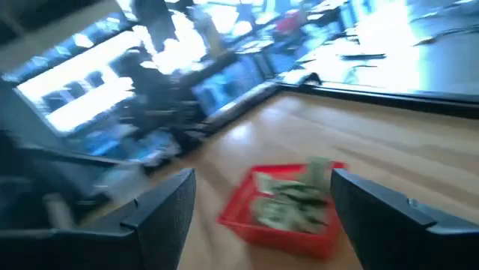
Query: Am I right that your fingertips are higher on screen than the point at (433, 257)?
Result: Yes.
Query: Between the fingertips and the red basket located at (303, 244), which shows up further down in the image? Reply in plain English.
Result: The red basket located at (303, 244) is further down in the image.
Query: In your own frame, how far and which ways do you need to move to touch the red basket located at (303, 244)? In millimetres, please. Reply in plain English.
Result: 54mm right, 143mm down and 106mm forward, relative to the hand.
